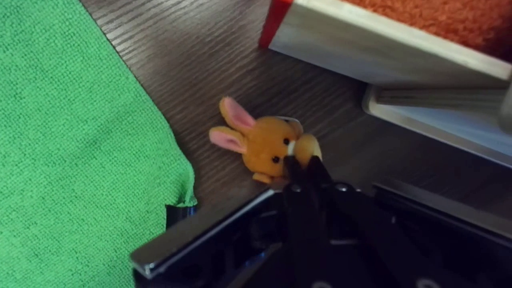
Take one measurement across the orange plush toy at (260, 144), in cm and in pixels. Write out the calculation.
Actual span ~ 6.0 cm
Opposite edges: (212, 128), (308, 160)
Apparent span = sqrt((308 - 212)**2 + (160 - 128)**2) = 101 px
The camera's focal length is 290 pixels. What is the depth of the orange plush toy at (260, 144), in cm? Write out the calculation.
Distance = focal length * actual span / apparent span = 290 * 6.0 / 101 = 17.2 cm
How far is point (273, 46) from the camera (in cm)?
17.4
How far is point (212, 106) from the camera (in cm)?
18.8
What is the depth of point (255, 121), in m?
0.17
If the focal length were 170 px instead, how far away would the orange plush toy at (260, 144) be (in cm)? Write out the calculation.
Distance = focal length * actual span / apparent span = 170 * 6.0 / 101 = 10.1 cm
